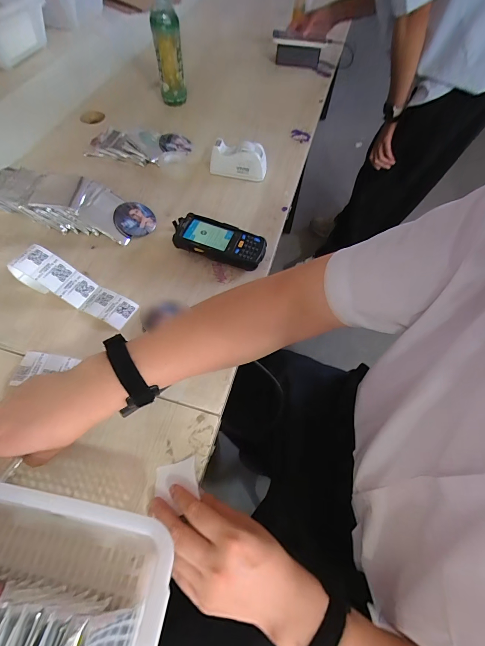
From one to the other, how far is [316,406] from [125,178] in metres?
0.597

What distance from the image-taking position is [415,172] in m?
1.049

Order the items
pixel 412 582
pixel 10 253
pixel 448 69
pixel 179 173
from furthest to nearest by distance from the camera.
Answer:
pixel 448 69 > pixel 179 173 > pixel 10 253 > pixel 412 582

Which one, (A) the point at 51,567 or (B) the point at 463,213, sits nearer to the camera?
(B) the point at 463,213

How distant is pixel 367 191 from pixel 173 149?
2.388 feet

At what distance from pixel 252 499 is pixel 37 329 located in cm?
84.5

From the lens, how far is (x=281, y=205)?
2.092 ft

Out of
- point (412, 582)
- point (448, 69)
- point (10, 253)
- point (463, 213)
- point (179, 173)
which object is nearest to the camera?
point (463, 213)

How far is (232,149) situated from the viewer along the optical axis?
2.142 feet

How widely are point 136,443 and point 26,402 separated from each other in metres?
0.135

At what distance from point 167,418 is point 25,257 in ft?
1.103

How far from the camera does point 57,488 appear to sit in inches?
14.49

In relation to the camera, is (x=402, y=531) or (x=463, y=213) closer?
(x=463, y=213)

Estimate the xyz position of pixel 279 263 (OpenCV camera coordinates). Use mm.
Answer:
(175, -285, 1503)

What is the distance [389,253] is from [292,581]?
1.095 ft

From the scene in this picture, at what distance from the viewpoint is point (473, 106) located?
875mm

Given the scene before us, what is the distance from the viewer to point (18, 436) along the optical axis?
307mm

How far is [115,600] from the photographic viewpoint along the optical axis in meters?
0.314

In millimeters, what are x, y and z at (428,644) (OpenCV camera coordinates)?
(169, 293, 286)

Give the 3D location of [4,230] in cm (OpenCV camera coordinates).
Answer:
(-43.3, -16.9, 57.3)

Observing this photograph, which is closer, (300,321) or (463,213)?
(463,213)

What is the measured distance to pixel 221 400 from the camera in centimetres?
42.6

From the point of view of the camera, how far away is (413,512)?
0.336m
